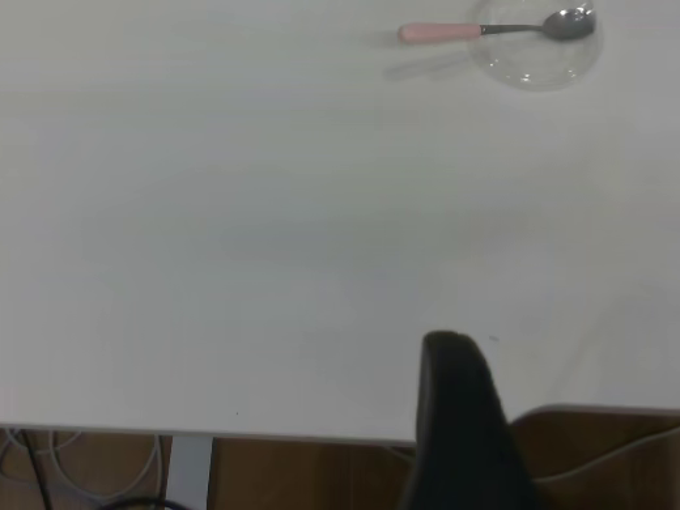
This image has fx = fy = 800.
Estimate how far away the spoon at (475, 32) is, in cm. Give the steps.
Physical size ≈ 13.1 cm
Edge pixels: (401, 40), (594, 21)
Size in pixels = √((594 - 401)² + (40 - 21)²) = 194 px
Depth = focal length × physical size / size in pixels = 800 × 13.1 / 194 = 54.0 cm
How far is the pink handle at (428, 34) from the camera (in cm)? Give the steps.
Physical size ≈ 5.5 cm
Edge pixels: (399, 34), (480, 34)
Size in pixels = 480 - 399 = 81 px
Depth = focal length × physical size / size in pixels = 800 × 5.5 / 81 = 54.3 cm
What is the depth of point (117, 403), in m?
0.458
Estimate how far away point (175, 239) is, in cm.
49.9
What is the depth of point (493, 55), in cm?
54.7
